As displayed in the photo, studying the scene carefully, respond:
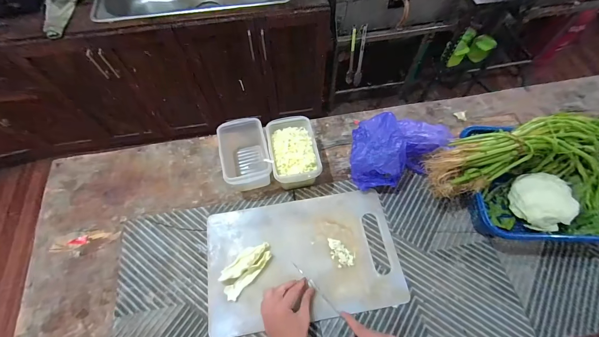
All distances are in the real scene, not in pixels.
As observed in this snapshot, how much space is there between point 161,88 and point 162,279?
1.172 metres

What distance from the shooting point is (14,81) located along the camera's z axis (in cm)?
141.1

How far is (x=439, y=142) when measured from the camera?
0.546m

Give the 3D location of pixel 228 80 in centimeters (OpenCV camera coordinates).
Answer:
(-36.3, -45.5, 140.9)

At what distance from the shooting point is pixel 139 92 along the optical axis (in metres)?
1.418

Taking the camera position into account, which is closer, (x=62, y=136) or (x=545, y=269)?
(x=545, y=269)

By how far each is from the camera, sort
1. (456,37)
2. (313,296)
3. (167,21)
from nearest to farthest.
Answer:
(313,296) < (167,21) < (456,37)

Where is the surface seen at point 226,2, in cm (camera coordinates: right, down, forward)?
(-39.1, -88.9, 146.3)

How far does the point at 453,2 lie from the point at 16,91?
2205 millimetres

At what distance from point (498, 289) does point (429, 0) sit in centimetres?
121.1

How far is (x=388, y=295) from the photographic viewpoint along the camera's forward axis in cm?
55.0

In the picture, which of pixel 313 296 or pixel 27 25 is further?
pixel 27 25

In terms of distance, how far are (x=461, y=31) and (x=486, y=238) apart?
1.141 meters

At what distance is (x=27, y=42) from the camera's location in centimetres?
132.9

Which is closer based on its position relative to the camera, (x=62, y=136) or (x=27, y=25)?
(x=27, y=25)

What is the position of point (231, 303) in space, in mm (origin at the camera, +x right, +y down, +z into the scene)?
(-136, 268, 543)

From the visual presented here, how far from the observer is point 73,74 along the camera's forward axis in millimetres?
1222

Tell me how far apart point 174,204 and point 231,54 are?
904 mm

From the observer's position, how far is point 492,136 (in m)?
0.559

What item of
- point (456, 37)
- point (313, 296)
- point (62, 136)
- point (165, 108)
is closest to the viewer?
point (313, 296)

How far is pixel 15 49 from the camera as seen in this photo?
1320 mm

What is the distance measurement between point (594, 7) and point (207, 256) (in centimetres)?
229.1

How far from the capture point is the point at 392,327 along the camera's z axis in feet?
1.727
